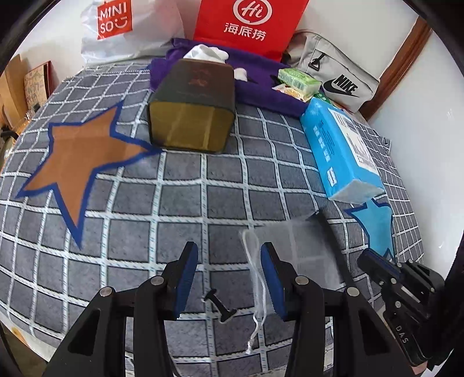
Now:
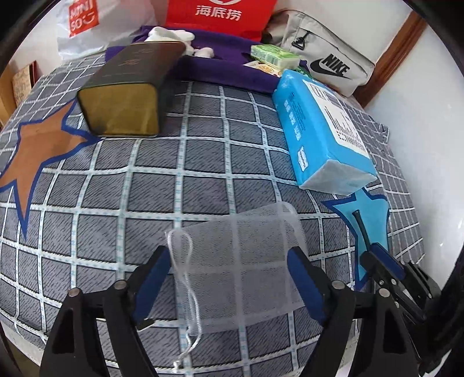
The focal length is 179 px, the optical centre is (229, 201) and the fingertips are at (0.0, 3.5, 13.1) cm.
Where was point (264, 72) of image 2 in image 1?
[293, 98]
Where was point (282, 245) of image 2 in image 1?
[321, 243]
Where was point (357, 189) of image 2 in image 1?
[368, 199]
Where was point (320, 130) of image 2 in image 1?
[345, 155]
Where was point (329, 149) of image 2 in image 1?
[354, 171]
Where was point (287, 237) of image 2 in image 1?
[324, 238]
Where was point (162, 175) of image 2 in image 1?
[232, 188]
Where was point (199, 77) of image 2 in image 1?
[242, 99]
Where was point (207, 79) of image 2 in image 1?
[247, 101]
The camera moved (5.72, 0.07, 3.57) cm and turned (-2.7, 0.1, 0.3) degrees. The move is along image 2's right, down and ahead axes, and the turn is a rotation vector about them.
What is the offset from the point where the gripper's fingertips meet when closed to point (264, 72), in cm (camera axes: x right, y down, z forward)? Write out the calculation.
Match in image 1: (293, 98)
Lens distortion: too large to triangulate
Depth by eye ≈ 19.5 cm
Right of the camera ≈ 4.8 cm
Down from the camera ≈ -17.6 cm
From the fingertips = (right, down, depth) − fingertips = (4.8, -17.6, 19.5) − (0.0, 3.5, 13.1) = (4.8, -21.1, 6.4) cm
Would the fingertips close on that exact spot? no
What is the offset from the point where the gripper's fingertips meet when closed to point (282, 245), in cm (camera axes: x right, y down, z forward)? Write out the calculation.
Match in image 1: (321, 243)
Lens distortion: too large to triangulate
Depth by eye ≈ 14.0 cm
Right of the camera ≈ 4.3 cm
Down from the camera ≈ 3.6 cm
From the fingertips = (right, down, depth) − fingertips = (4.3, 3.6, 14.0) − (0.0, 3.5, 13.1) = (4.3, 0.1, 0.9) cm
Would the fingertips close on that exact spot? maybe
